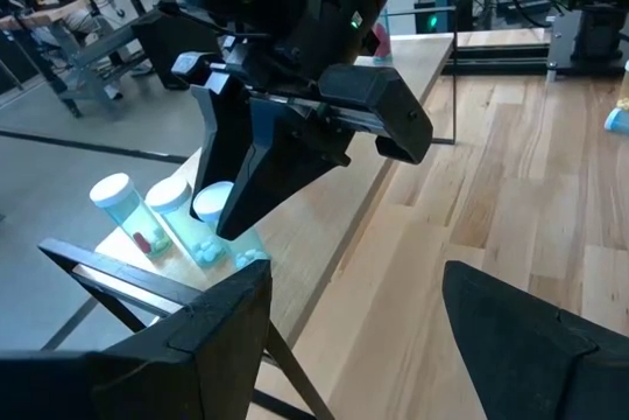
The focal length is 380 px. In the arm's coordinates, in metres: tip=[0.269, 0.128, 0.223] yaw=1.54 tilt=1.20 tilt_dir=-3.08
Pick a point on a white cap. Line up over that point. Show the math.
White cap: at (169, 193)
Going straight down, the gripper lands: below the image
Gap right in the image ≈ -0.115 m
Gap up in the image ≈ 0.105 m
Image right, in the arm's axes = (cos(yaw), sin(yaw)) = (cos(1.54), sin(1.54)) = (0.031, 1.000)
Image up, in the arm's axes = (-sin(yaw), cos(yaw)) = (-1.000, 0.031)
Move = gap right · image right + gap up · image up = -0.115 · (0.031, 1.000) + 0.105 · (-1.000, 0.031) = (-0.109, -0.112) m
Target = tip + move = (0.269, 0.128) + (-0.109, -0.112) = (0.160, 0.016) m
Distance to move = √((-0.109)² + (-0.112)²) = 0.156 m
Lined up before the move (within 0.02 m)? 0.156 ≥ 0.02, so no
